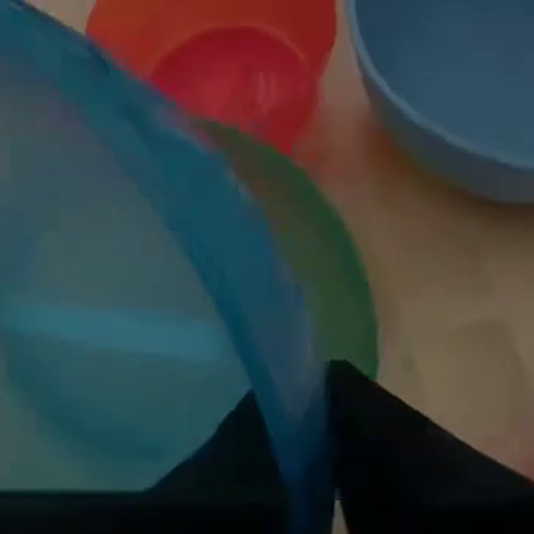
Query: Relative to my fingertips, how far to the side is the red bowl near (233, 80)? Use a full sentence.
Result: The lateral move that lines the hand up with the red bowl near (233, 80) is 31mm left.
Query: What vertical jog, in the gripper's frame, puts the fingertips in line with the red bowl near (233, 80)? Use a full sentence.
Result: The up/down move of the end effector in its own frame that lines it up with the red bowl near (233, 80) is 68mm up.
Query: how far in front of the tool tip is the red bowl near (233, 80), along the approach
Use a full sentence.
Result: Counting only the direction the gripper points, the red bowl near (233, 80) is ahead of the jaw tips by 205mm.
